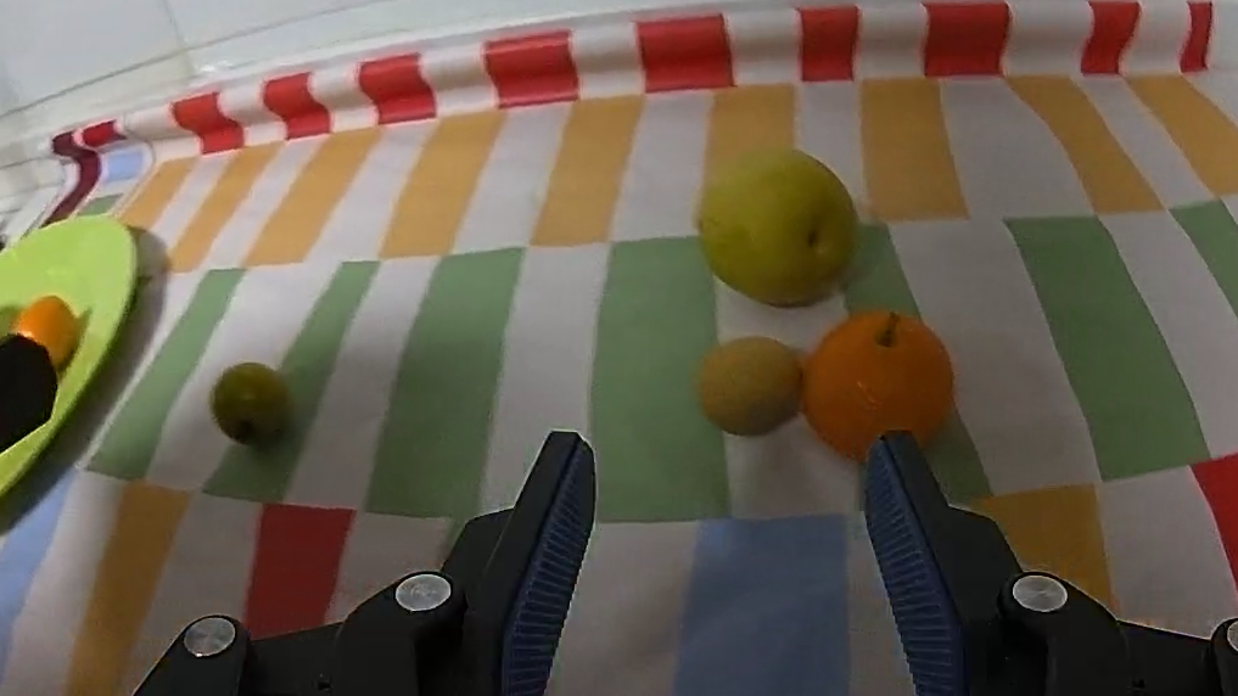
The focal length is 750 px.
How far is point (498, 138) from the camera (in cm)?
34.1
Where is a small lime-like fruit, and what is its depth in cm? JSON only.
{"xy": [247, 397], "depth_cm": 20.2}
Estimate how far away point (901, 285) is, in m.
0.249
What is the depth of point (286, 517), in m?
0.190
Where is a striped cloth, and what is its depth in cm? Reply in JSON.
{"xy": [1215, 408], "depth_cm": 19.3}
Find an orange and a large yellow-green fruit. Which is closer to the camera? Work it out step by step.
Orange: pixel (877, 375), depth ~ 18.3 cm
Large yellow-green fruit: pixel (776, 215), depth ~ 22.2 cm
Comparison: 18.3 < 22.2
Closer to the camera: orange
